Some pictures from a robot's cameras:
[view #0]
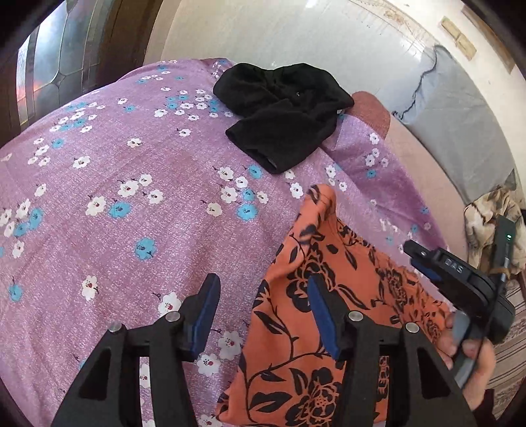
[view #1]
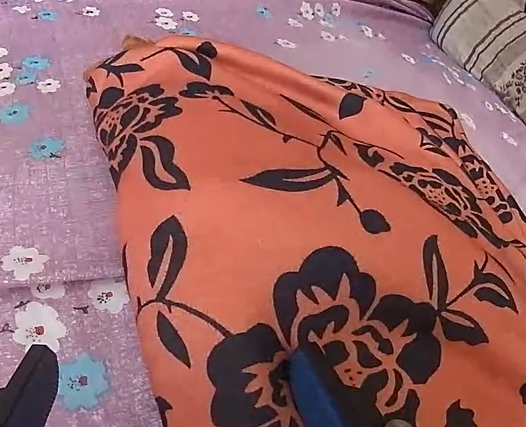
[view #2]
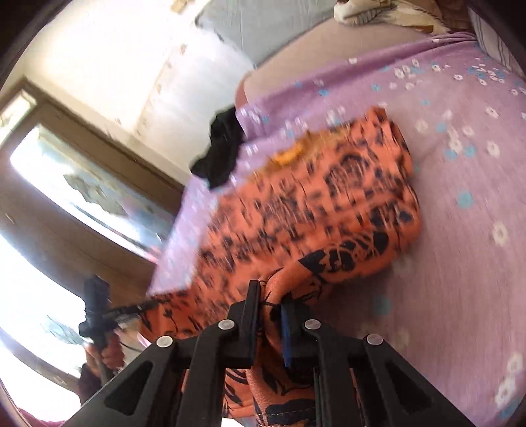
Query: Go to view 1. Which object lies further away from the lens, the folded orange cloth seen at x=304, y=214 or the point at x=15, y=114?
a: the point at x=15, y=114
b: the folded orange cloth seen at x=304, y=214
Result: a
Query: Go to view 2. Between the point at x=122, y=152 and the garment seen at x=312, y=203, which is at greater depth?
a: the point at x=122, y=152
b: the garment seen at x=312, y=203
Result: a
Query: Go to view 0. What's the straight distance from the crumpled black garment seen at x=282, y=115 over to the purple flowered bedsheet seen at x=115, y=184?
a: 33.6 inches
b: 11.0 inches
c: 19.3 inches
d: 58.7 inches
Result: b
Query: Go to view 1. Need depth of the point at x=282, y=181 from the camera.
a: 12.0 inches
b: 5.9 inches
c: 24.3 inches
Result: b
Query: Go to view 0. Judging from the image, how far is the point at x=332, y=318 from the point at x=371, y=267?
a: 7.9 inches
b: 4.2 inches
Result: a
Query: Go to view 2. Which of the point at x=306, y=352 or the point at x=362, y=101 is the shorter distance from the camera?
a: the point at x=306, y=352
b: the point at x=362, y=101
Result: a
